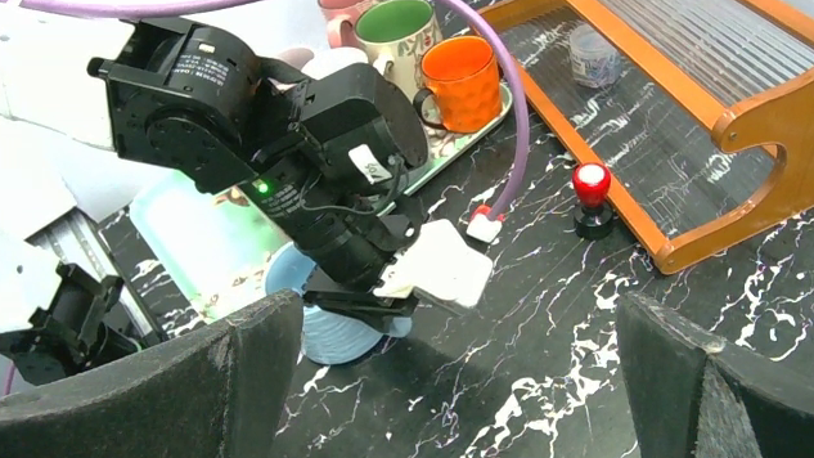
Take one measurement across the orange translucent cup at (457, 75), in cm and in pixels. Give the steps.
Real size ≈ 11.1 cm
Edges: (457, 37), (457, 131)
Apparent size = 131 − 37 = 94 px
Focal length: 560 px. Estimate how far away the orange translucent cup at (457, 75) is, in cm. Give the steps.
Depth = focal length × real size / apparent size = 560 × 11.1 / 94 = 66.1 cm
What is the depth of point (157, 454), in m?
0.083
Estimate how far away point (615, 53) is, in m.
0.644
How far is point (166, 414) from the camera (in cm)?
8.6
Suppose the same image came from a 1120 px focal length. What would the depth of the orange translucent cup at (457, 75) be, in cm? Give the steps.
Depth = focal length × real size / apparent size = 1120 × 11.1 / 94 = 132.3 cm
